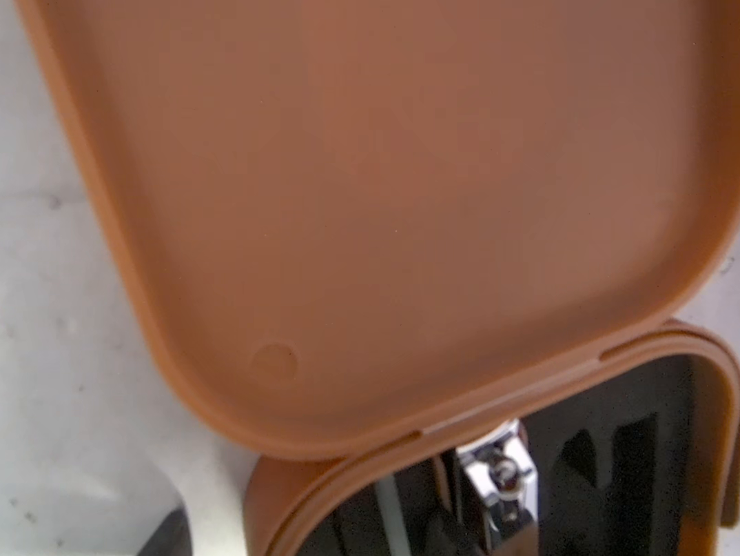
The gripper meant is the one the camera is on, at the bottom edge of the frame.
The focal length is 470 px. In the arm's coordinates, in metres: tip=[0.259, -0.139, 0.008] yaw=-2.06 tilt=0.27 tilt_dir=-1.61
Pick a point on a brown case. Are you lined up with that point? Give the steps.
Brown case: pixel (404, 90)
Where the gripper would land: (315, 536)
Gap right in the image ≈ 0.013 m
Gap up in the image ≈ 0.080 m
Image right, in the arm's axes = (cos(yaw), sin(yaw)) = (cos(-2.06), sin(-2.06)) = (-0.470, -0.883)
Image up, in the arm's axes = (-sin(yaw), cos(yaw)) = (0.883, -0.470)
Move = gap right * image right + gap up * image up = 0.013 * (-0.470, -0.883) + 0.080 * (0.883, -0.470) = (0.065, -0.049) m
New position = tip + move = (0.259, -0.139) + (0.065, -0.049) = (0.324, -0.188) m
Length of the move = sqrt(0.065^2 + (-0.049)^2) = 0.081 m
Lined up (within 0.02 m)? 0.081 >= 0.02, so no
